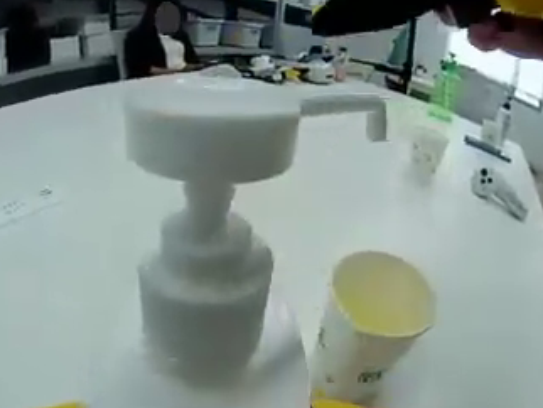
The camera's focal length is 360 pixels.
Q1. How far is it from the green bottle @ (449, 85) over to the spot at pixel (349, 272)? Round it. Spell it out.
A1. One hundred twenty-nine centimetres.

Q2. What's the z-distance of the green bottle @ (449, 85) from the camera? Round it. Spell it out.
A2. One hundred twenty centimetres.

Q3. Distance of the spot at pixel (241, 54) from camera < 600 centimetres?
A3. Yes.

